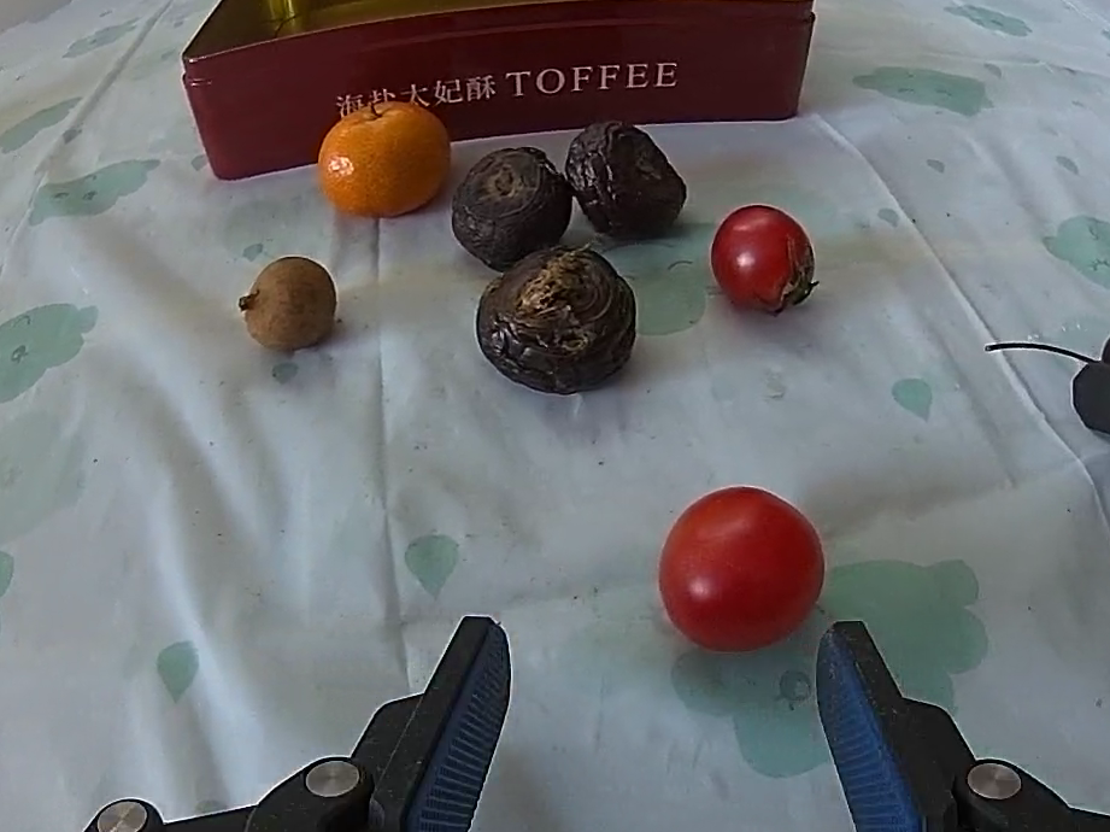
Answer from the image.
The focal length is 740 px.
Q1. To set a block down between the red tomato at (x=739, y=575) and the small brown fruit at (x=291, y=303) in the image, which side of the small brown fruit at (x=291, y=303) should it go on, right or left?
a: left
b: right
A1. b: right

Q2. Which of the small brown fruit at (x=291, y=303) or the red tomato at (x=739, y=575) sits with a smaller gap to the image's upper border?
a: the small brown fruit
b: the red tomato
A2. a: the small brown fruit

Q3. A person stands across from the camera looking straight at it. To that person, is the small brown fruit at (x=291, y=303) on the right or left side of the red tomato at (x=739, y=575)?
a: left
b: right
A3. b: right

